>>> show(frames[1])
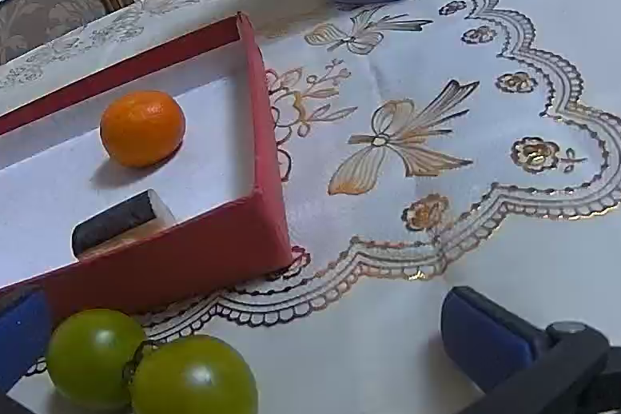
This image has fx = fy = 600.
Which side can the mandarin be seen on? Left.
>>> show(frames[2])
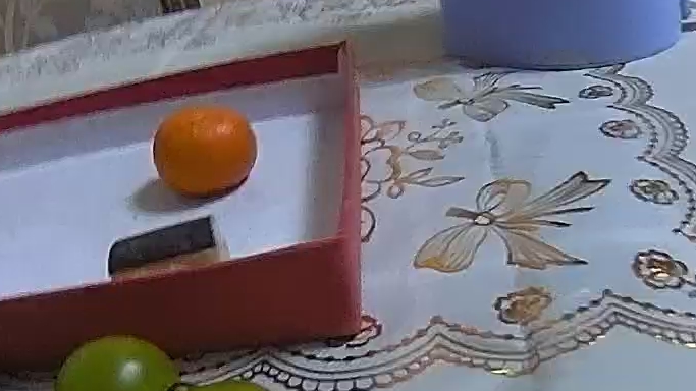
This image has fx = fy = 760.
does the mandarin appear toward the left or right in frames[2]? Left.
